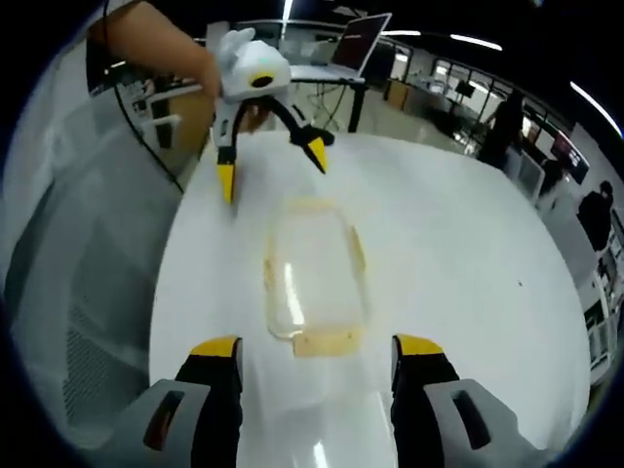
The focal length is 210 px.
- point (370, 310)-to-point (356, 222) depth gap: 80 millimetres
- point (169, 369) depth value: 137 millimetres
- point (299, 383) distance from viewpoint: 154 millimetres
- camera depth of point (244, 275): 218 millimetres
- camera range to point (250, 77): 152 millimetres
